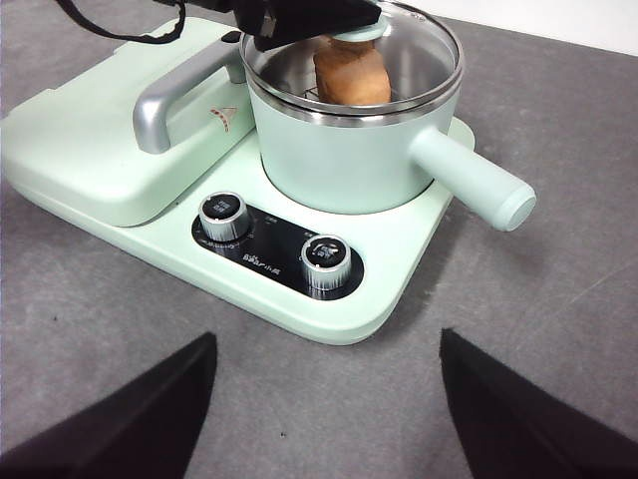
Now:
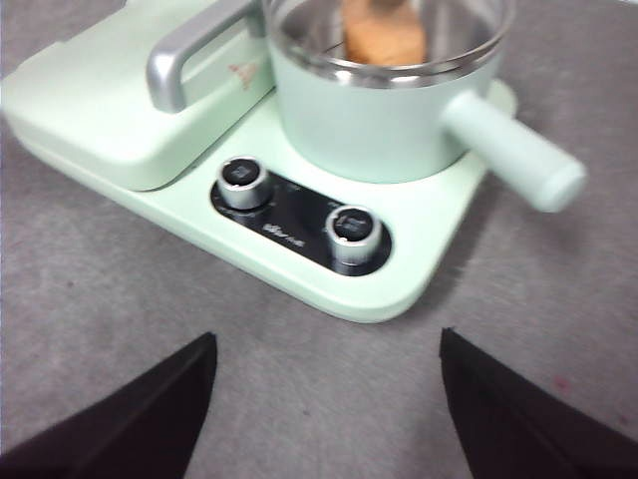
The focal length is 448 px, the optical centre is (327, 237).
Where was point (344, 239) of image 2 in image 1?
[318, 265]
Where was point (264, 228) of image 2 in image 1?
[243, 258]
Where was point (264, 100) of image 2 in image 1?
[244, 140]
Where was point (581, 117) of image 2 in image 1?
[537, 151]
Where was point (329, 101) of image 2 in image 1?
[301, 140]
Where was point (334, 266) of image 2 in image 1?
[309, 292]
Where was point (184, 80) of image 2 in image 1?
[169, 123]
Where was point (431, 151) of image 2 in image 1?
[399, 182]
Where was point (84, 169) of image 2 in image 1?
[71, 207]
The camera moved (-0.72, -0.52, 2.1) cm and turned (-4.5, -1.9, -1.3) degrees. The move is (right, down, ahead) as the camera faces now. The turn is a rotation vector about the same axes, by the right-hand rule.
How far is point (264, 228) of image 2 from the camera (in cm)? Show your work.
Match in image 1: (243, 258)
Lens distortion: small
Without the rotation = (243, 258) rotated by (4.5, 1.9, 1.3) degrees = (258, 221)
Parallax in y = 221 - 228 = -7 px, too small to triangulate
Depth by eye ≈ 29.3 cm
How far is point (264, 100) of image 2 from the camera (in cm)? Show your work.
Match in image 1: (244, 140)
Lens distortion: small
Without the rotation = (244, 140) rotated by (4.5, 1.9, 1.3) degrees = (260, 101)
Parallax in x = 260 - 264 = -4 px, too small to triangulate
Depth by eye ≈ 37.1 cm
